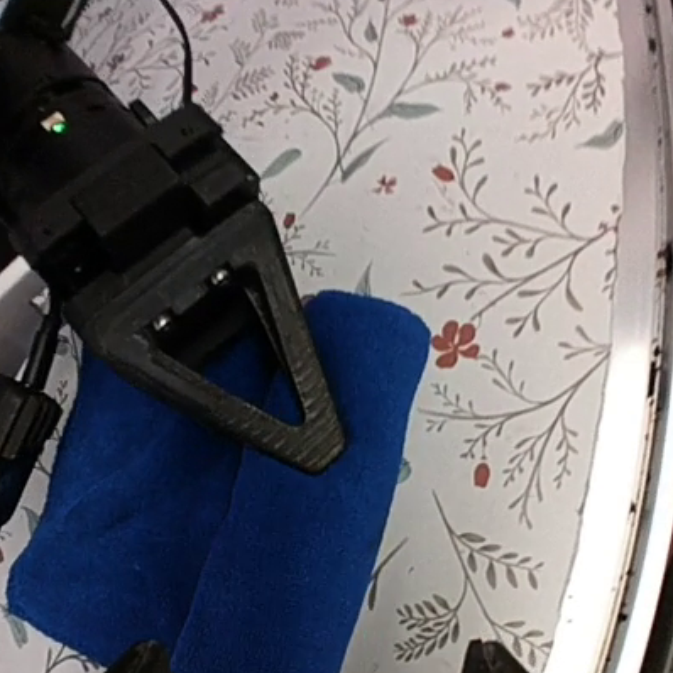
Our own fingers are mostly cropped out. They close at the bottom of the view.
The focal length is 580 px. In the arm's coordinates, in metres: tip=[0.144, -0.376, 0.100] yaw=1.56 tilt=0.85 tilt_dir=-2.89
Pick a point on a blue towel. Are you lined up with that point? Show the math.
Blue towel: pixel (181, 540)
Going straight down, the gripper lands at: (398, 631)
Offset right in the image ≈ -0.076 m
Offset up in the image ≈ 0.032 m
Image right, in the arm's axes = (cos(yaw), sin(yaw)) = (cos(1.56), sin(1.56)) = (0.011, 1.000)
Image up, in the arm's axes = (-sin(yaw), cos(yaw)) = (-1.000, 0.011)
Move = offset right × image right + offset up × image up = -0.076 × (0.011, 1.000) + 0.032 × (-1.000, 0.011) = (-0.033, -0.076) m
Target = tip + move = (0.144, -0.376) + (-0.033, -0.076) = (0.111, -0.452) m
Distance to move = √((-0.033)² + (-0.076)²) = 0.083 m
Lined up (within 0.02 m)? 0.083 ≥ 0.02, so no
